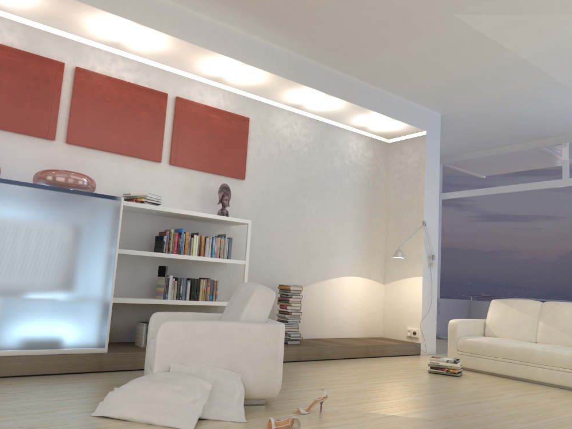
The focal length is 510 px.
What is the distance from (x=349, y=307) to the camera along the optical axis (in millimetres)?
7319

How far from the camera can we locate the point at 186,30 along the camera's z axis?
5.17m

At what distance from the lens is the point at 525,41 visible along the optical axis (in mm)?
5453

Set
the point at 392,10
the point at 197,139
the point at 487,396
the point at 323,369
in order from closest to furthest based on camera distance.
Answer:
the point at 487,396 → the point at 392,10 → the point at 323,369 → the point at 197,139

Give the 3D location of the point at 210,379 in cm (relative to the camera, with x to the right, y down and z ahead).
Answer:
(-50, 109, 335)

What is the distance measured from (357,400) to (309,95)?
3.84 m

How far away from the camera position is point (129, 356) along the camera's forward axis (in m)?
4.59

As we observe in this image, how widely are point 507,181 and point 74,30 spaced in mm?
11414

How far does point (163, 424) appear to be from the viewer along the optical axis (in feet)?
9.70

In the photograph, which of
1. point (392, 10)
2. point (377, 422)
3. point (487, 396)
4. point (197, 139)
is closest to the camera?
point (377, 422)

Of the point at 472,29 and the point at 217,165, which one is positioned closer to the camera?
the point at 472,29

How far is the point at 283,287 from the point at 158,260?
5.09 feet

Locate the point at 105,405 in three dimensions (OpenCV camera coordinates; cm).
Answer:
(-111, 117, 312)

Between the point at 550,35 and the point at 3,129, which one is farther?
the point at 550,35

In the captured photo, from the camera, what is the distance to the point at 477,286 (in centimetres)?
1308

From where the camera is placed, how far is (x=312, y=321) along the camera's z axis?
6876 millimetres

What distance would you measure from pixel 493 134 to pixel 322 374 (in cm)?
556

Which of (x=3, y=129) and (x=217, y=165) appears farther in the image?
(x=217, y=165)

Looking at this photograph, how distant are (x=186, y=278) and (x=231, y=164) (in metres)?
1.59

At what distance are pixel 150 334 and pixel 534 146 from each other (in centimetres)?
754

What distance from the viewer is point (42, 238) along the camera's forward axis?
4235 mm

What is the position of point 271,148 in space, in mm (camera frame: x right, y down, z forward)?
(-184, -866, 6648)

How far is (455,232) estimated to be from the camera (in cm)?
1338
